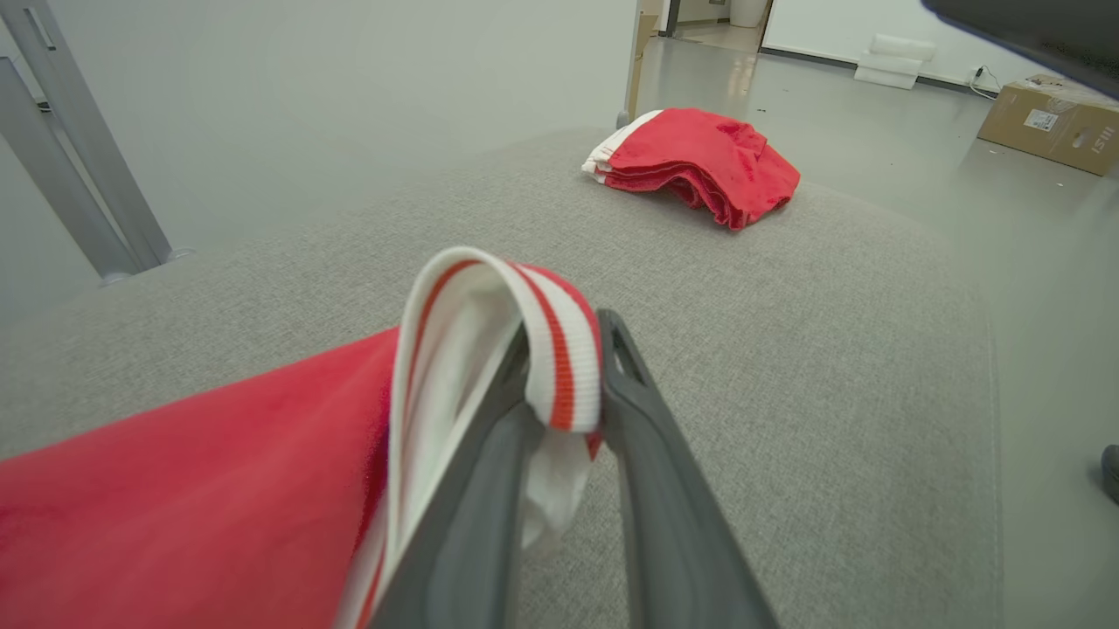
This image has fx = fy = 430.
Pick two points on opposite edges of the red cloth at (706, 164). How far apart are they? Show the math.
True span ~ 15.0 cm
Opposite edges: (628, 137), (791, 194)
Span in the image = sqrt((791 - 628)**2 + (194 - 137)**2) = 173 px
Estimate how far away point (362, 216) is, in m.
0.33
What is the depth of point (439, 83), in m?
0.68
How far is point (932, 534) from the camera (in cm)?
17.3
